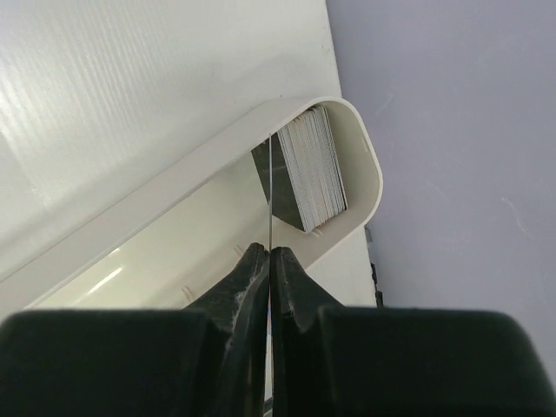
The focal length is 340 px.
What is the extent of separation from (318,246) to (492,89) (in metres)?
0.17

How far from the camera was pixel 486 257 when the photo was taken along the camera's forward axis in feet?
1.02

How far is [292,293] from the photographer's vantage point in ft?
0.28

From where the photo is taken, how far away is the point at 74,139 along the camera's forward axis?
23.0 centimetres

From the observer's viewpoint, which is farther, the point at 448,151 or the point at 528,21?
the point at 448,151

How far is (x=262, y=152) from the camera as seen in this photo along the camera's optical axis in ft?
0.89

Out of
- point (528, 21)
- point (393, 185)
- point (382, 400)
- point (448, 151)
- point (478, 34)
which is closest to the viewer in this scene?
point (382, 400)

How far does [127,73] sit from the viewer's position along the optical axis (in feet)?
0.78

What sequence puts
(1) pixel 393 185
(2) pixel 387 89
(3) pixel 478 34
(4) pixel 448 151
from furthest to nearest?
(1) pixel 393 185 → (2) pixel 387 89 → (4) pixel 448 151 → (3) pixel 478 34

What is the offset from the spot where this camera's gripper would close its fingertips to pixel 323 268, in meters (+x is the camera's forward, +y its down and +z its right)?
(0.220, 0.049, 0.054)

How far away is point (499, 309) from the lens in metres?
0.32

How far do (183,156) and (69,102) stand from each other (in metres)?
0.08

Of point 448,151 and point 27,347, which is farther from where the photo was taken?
point 448,151

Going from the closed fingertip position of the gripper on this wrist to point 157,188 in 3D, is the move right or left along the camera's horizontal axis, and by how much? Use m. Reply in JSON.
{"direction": "left", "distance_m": 0.078}

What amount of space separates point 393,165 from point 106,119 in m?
0.27

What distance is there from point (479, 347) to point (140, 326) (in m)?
0.03

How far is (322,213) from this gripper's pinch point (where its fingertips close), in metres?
0.13

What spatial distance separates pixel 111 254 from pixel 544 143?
319mm

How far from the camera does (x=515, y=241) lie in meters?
0.28

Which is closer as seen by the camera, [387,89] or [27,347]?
[27,347]

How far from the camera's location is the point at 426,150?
317mm

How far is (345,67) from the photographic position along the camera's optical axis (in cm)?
34.4

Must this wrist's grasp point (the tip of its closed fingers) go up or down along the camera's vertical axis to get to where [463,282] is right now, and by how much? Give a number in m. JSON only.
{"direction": "down", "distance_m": 0.060}

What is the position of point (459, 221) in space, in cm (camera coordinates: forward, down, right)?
(32.1, 1.5, 17.4)

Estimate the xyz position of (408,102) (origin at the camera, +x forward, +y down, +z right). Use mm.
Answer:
(308, -94, 121)

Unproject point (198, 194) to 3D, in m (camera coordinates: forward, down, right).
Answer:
(0.278, -0.010, -0.063)

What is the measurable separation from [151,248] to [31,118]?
4.77 inches
